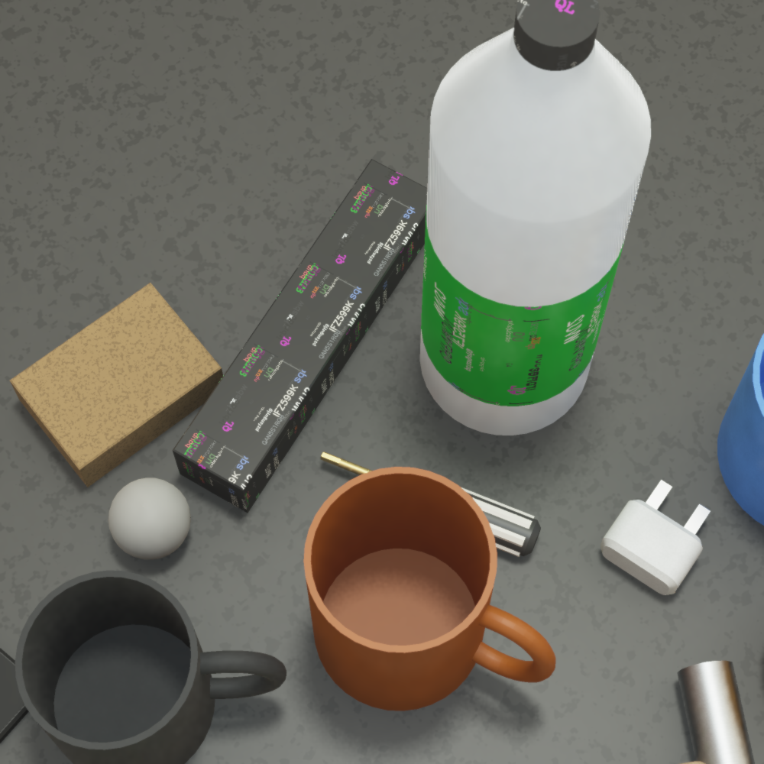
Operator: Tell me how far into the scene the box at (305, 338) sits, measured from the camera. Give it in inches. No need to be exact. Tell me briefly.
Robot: Roughly 35 inches.
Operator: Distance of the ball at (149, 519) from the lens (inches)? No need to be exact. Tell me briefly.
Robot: Approximately 34 inches.
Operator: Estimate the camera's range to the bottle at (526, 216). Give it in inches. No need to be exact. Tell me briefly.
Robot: About 27 inches from the camera.
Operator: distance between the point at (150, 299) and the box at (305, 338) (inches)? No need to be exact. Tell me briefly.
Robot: Straight line: 3 inches.
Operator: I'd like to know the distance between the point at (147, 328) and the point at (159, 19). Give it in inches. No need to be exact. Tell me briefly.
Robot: approx 8 inches
